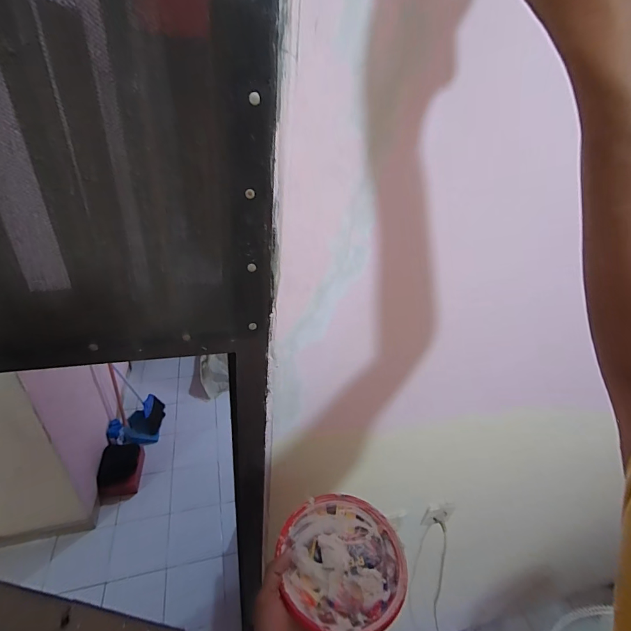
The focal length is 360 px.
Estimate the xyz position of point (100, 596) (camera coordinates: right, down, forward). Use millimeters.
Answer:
(-1085, 1417, 1802)

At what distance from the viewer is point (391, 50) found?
311 mm

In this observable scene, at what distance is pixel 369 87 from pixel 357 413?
47.2 centimetres

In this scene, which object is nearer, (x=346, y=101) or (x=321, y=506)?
(x=346, y=101)

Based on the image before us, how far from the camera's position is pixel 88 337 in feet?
1.30

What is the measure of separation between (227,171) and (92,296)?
0.19 meters

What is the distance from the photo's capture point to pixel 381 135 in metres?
0.35

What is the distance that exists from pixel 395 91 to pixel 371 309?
245 millimetres

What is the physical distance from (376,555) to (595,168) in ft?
1.52

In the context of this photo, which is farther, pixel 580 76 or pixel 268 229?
pixel 268 229

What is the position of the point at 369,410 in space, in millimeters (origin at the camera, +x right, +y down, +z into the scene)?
(92, 161, 606)

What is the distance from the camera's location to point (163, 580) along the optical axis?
1925 mm

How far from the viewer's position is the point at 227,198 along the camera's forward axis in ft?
1.15

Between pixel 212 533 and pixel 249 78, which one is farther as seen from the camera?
pixel 212 533

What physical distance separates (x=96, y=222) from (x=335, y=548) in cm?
45.1

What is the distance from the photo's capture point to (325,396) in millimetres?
561

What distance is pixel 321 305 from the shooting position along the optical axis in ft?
1.48

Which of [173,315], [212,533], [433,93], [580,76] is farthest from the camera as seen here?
[212,533]

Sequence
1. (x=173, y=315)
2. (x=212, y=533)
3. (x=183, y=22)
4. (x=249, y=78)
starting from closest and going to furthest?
(x=183, y=22) → (x=249, y=78) → (x=173, y=315) → (x=212, y=533)

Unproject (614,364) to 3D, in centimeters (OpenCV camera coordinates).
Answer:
(21.1, 3.5, 25.5)

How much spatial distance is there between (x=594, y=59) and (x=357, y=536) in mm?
516

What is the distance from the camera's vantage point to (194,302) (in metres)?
0.41

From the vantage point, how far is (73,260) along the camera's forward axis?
348mm
